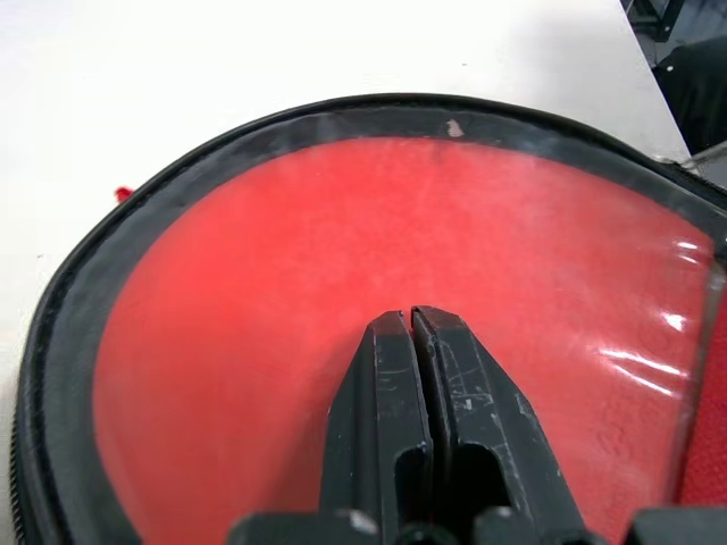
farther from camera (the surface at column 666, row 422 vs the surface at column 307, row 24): the surface at column 307, row 24
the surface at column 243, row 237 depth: 0.132m
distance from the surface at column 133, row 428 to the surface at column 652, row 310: 0.131m
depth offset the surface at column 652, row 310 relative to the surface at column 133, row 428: 0.021m
